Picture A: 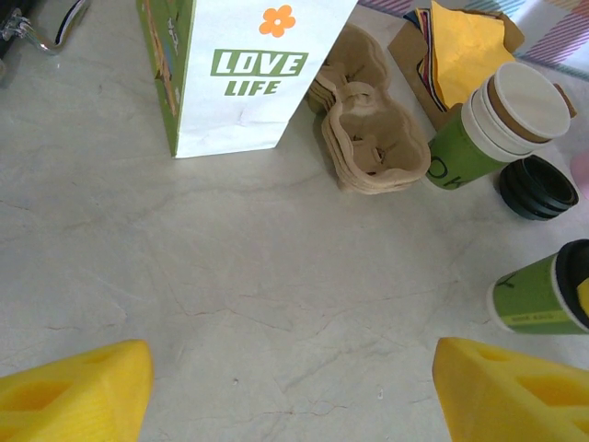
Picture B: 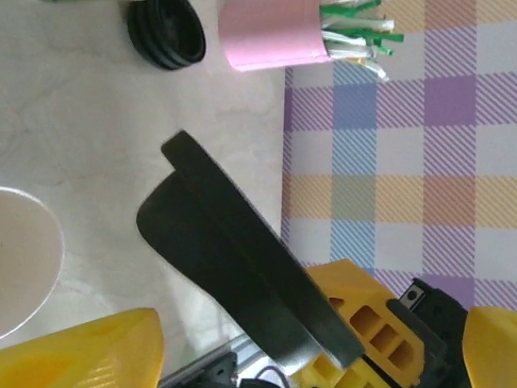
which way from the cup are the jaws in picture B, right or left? right
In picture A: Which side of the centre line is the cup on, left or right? right
